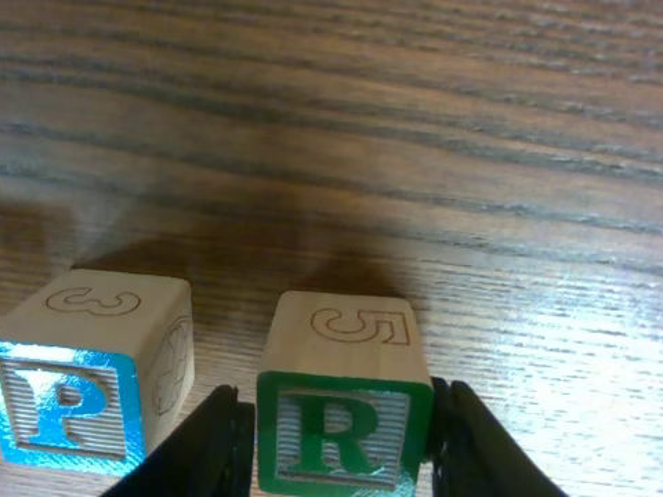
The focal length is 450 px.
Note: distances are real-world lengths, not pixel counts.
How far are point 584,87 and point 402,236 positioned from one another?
0.045m

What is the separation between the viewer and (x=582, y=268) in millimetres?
100

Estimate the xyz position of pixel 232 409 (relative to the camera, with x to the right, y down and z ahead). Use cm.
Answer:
(-1.7, 2.8, 7.7)

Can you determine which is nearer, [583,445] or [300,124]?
[300,124]

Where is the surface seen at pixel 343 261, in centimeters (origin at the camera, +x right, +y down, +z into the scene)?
(0.3, 0.3, 10.1)

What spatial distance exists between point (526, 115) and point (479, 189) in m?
0.017

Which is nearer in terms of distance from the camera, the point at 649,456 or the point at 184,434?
the point at 184,434

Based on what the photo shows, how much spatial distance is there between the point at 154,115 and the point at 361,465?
0.080 m

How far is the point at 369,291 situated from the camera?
0.340 ft

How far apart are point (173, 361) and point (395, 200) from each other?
5.9cm

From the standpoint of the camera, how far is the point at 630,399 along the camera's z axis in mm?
112

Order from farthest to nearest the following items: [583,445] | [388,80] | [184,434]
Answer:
[583,445]
[388,80]
[184,434]

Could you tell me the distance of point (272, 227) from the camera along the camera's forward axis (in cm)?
9.9

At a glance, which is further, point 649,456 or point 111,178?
point 649,456

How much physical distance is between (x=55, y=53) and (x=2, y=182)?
0.106 feet

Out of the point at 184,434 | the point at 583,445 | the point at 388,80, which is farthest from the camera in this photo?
the point at 583,445

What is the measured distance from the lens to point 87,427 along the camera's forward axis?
8.3 centimetres

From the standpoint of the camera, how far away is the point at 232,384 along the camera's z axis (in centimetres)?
11.4

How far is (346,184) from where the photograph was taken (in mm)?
95

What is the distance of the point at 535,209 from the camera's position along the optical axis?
95 millimetres

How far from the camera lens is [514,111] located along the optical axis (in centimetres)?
8.8

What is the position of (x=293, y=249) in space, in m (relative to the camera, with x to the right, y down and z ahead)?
(-0.009, 0.000, 0.100)

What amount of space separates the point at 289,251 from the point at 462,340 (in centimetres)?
4.6
